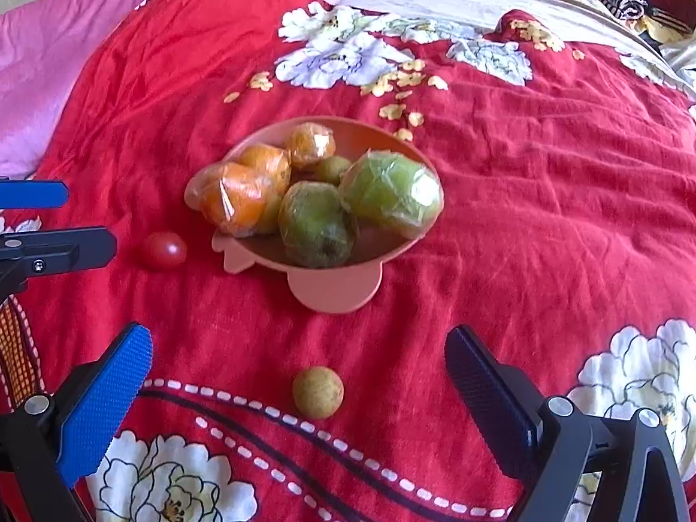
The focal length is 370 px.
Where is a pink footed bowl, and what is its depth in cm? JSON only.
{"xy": [362, 132], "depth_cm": 26.5}
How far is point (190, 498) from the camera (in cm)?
12.7
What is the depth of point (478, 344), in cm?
9.2
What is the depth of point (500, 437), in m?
0.069
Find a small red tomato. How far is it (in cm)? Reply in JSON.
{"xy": [165, 250], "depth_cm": 21.5}
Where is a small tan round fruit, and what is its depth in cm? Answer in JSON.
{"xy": [317, 391], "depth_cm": 14.6}
